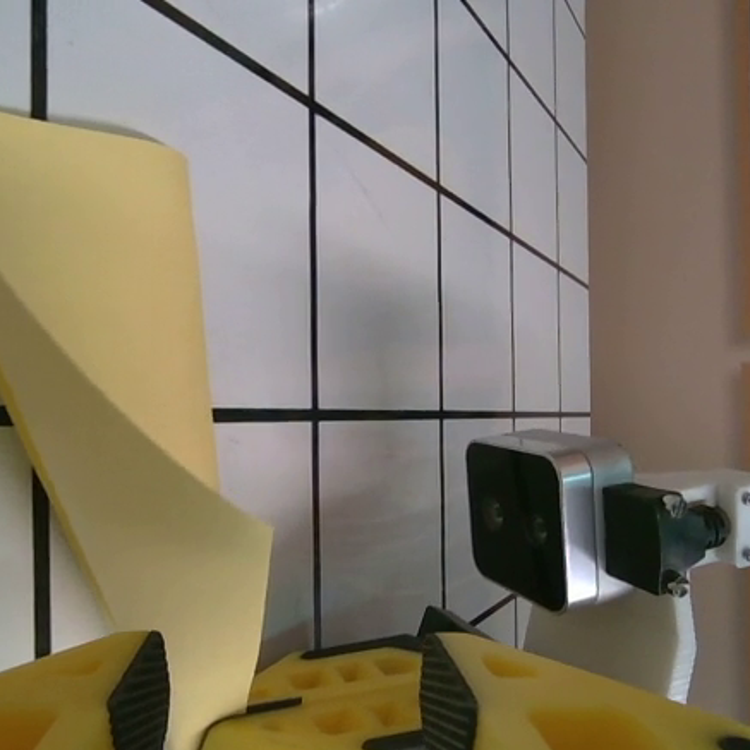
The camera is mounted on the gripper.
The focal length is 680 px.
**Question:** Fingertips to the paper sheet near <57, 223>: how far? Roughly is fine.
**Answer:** 4in

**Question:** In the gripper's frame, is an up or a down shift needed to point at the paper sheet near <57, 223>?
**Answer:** up

